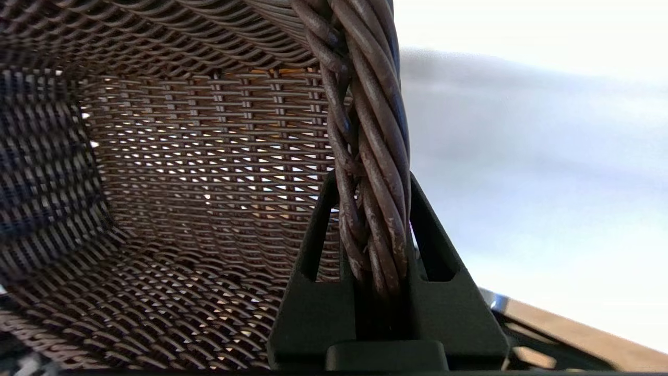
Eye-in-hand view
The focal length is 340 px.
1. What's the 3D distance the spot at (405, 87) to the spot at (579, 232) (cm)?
21.6
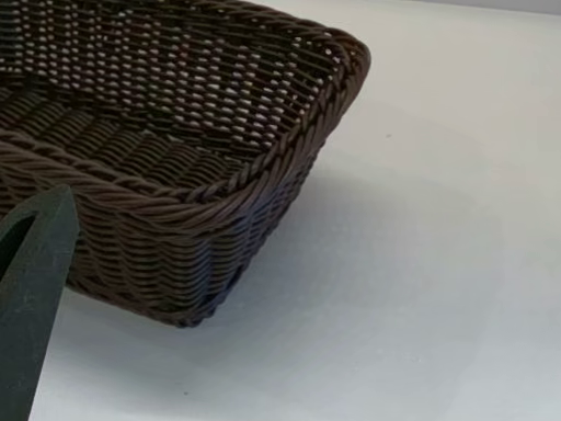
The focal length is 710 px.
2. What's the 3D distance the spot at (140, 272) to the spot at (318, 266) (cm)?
10.8
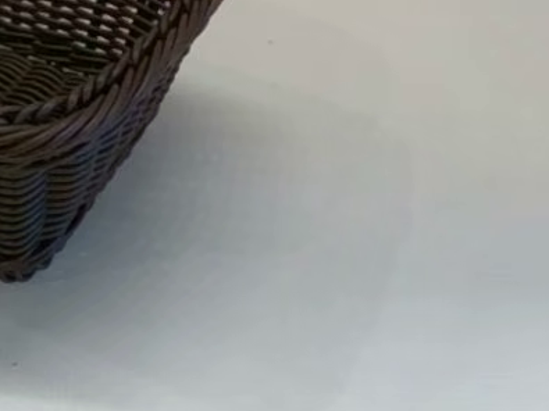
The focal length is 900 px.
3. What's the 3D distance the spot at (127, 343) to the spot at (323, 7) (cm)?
28.7
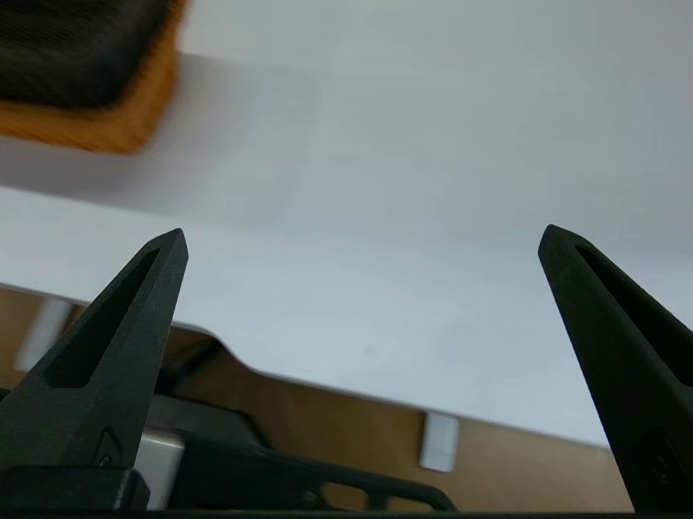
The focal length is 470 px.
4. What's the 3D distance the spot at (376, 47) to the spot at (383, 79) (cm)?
5.3
